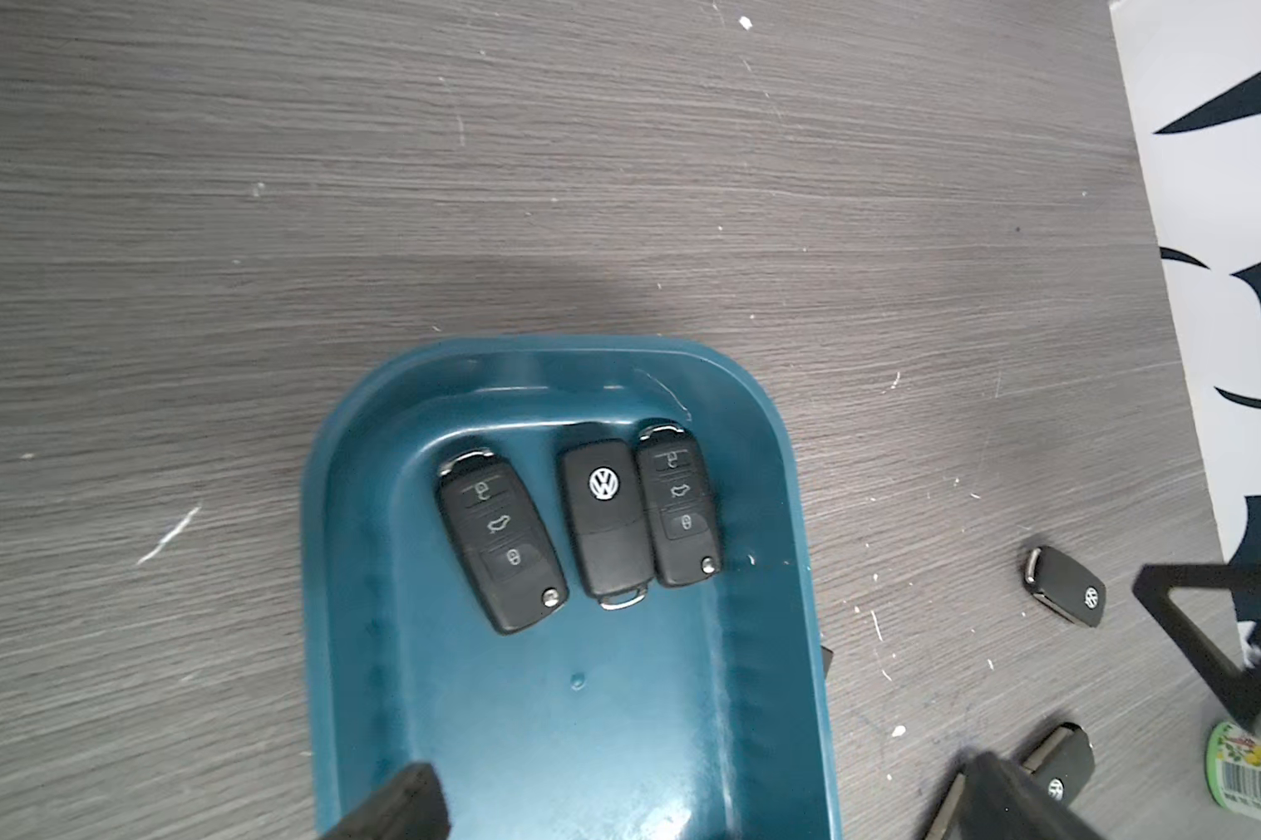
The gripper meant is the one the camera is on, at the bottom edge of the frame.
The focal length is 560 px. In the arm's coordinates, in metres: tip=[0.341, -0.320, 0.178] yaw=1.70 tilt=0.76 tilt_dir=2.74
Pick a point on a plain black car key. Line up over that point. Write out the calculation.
Plain black car key: at (597, 469)
Going straight down, the gripper lands at: (535, 670)
Gap right in the image ≈ 0.019 m
Gap up in the image ≈ 0.078 m
Image right, in the arm's axes = (cos(yaw), sin(yaw)) = (cos(1.70), sin(1.70)) = (-0.129, 0.992)
Image up, in the arm's axes = (-sin(yaw), cos(yaw)) = (-0.992, -0.129)
Move = gap right × image right + gap up × image up = 0.019 × (-0.129, 0.992) + 0.078 × (-0.992, -0.129) = (-0.080, 0.009) m
Goal = tip + move = (0.341, -0.320) + (-0.080, 0.009) = (0.261, -0.311) m
Distance to move = √((-0.080)² + 0.009²) = 0.081 m
Lined up already (within 0.02 m)? 0.081 ≥ 0.02, so no
